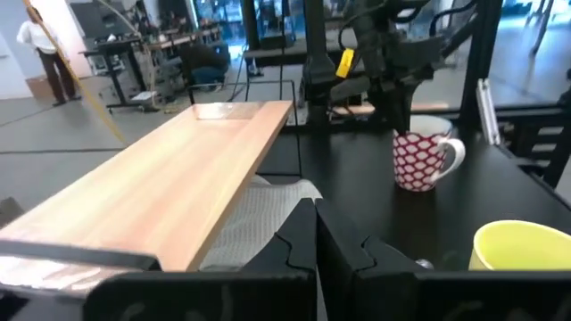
**Question:** Suppose a cable pulls the handle at (455, 143) and the yellow mug at (518, 245) toward the lens at the same speed. Does the yellow mug at (518, 245) arrive first?
[1] no [2] yes
**Answer:** 2

**Question:** If you numbered the yellow mug at (518, 245) and the patterned mug at (419, 146) from left to right, which would get number 1: the patterned mug at (419, 146) or the yellow mug at (518, 245)?
[1] the patterned mug [2] the yellow mug
**Answer:** 1

**Question:** Where, left or right, would the patterned mug at (419, 146) be in a left-right mirrored copy of the picture?
[1] left [2] right
**Answer:** 1

**Question:** If the camera's far clipping plane were pulled steadily inward, which of the patterned mug at (419, 146) or the yellow mug at (518, 245) would get clipped first?
[1] the yellow mug [2] the patterned mug
**Answer:** 2

**Question:** If the image is covered over from the top downward, is the yellow mug at (518, 245) hidden before the patterned mug at (419, 146)?
[1] yes [2] no
**Answer:** 2

**Question:** Which half, bottom or top, does the handle at (455, 143) occupy after the frame is given a three-quarter turn clockwise?
[1] bottom [2] top
**Answer:** 2

